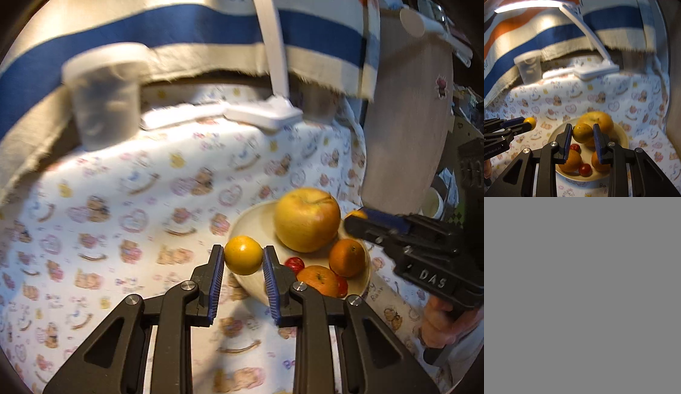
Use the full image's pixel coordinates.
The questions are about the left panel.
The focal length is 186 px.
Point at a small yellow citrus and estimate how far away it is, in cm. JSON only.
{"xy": [242, 255], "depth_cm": 11.6}
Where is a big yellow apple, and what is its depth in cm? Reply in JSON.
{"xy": [306, 220], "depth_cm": 19.6}
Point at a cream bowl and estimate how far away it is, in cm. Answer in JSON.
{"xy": [251, 218], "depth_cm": 26.9}
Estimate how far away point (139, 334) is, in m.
0.050
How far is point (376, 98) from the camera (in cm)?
28.0
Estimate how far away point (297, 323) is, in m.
0.063
